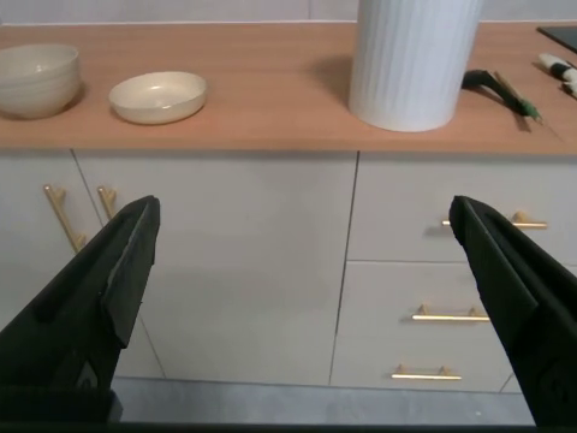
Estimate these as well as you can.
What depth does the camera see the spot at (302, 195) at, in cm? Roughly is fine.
around 54 centimetres
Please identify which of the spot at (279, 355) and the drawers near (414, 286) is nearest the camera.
the drawers near (414, 286)
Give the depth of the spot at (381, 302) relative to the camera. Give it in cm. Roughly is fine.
around 68 centimetres
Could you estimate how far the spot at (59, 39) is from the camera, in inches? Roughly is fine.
around 33 inches
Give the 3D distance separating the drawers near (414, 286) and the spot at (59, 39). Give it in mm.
around 878 millimetres
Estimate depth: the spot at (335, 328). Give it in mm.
around 741 millimetres
